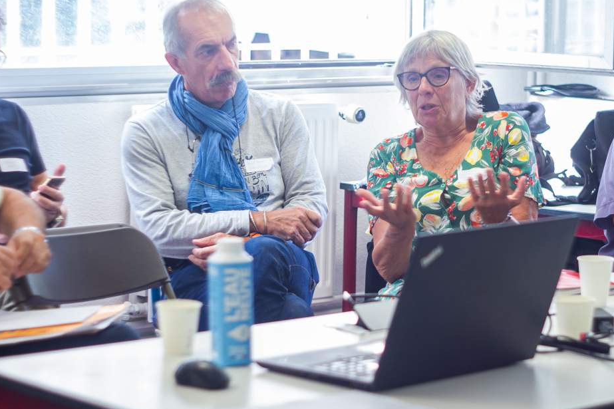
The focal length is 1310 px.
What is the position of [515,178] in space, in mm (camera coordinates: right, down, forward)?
(528, -66, 3289)

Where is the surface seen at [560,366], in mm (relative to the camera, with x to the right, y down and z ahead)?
(392, 251, 2005)

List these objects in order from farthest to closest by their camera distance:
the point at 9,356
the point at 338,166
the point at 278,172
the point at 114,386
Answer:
1. the point at 338,166
2. the point at 278,172
3. the point at 9,356
4. the point at 114,386

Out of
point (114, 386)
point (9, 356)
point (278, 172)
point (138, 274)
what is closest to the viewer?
point (114, 386)

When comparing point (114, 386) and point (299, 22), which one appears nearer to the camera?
point (114, 386)

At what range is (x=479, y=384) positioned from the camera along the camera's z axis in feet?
6.19

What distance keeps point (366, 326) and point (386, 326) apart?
0.12 ft

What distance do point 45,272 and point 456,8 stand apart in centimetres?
250

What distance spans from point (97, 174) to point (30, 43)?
486 mm

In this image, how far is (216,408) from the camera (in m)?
1.74

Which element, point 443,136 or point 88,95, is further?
point 88,95

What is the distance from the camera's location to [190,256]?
3.59 m

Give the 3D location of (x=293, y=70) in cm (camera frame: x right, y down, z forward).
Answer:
(-5, -50, 491)

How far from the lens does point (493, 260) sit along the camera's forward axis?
1.84 meters

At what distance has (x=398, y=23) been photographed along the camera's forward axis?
5.22 m

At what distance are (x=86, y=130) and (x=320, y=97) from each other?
100 cm

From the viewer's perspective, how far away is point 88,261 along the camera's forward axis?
303 centimetres

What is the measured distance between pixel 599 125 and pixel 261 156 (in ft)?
3.31

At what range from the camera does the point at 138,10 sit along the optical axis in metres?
4.50

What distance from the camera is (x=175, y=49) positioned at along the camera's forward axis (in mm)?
3783

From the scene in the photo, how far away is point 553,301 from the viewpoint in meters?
2.43

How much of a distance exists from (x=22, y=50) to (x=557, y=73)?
2.13 m

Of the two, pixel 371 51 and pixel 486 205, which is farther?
pixel 371 51
